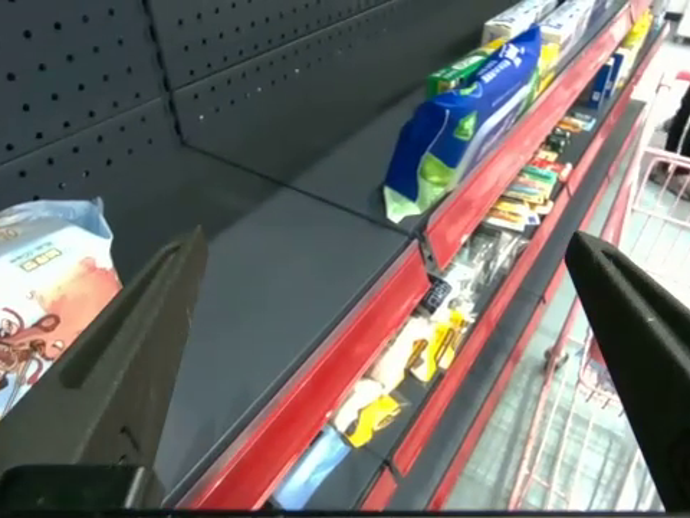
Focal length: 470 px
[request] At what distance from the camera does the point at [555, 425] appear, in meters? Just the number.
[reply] 1.203
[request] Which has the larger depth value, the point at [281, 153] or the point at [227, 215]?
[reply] point at [281, 153]
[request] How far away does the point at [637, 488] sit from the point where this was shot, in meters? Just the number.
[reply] 1.105
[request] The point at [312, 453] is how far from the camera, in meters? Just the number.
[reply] 0.635
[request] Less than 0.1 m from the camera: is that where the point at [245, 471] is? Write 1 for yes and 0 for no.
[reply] 0
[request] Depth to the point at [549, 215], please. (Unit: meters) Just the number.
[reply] 1.067
